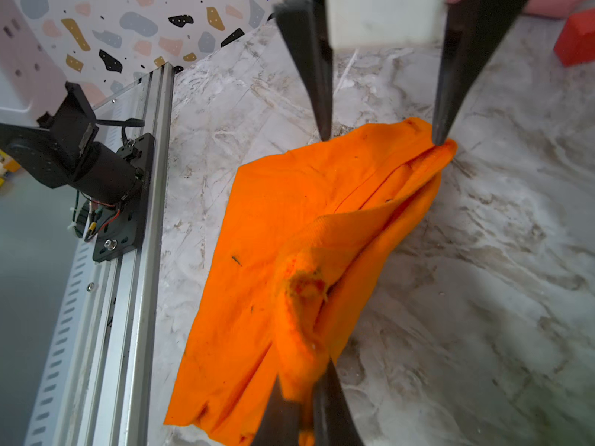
> For this image, is the camera closer to the point at (414,413) or not, when compared with the point at (344,425)? Return a boolean.
false
> What's the distance between the point at (290,207) and the point at (344,425)? Measure in metres. A rough figure will do. Number only.
0.21
> How far away does the point at (520,43) sit from the point where this was shot? Measure in metres. A rough figure will do. Number only.
0.25
> Is the point at (201,359) at less than 0.5 m from the camera? Return a boolean.
true
> Between the point at (130,211) and the point at (411,19), which is further from where the shot was taken?
point at (130,211)
> Tell me the distance from the camera to the point at (290,207). Measure in metres. A rough figure will do. Number only.
0.26
> Can you estimate how far the point at (520,43) is from the point at (130,211)? Measure in metres. A rough figure will do. Number only.
0.49
